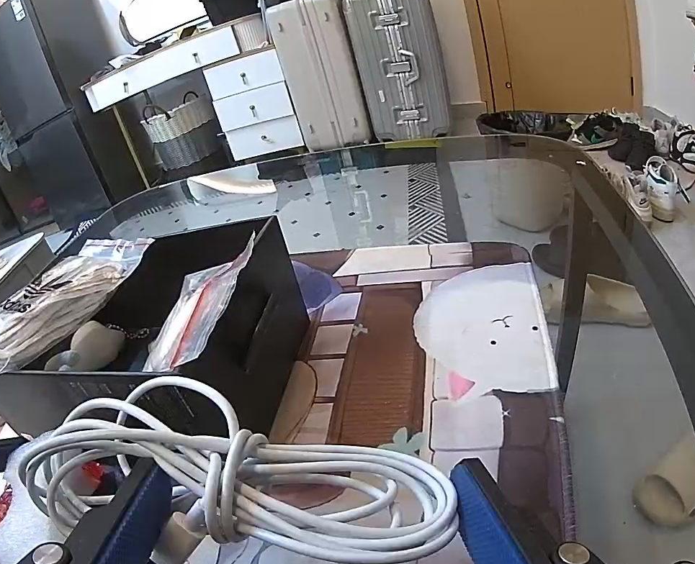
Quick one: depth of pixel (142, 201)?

65.0 cm

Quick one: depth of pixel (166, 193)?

64.3 cm

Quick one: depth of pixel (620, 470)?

15.3 cm

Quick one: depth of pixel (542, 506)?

14.9 cm

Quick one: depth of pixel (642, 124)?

163.2 cm

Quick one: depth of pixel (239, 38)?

168.0 cm

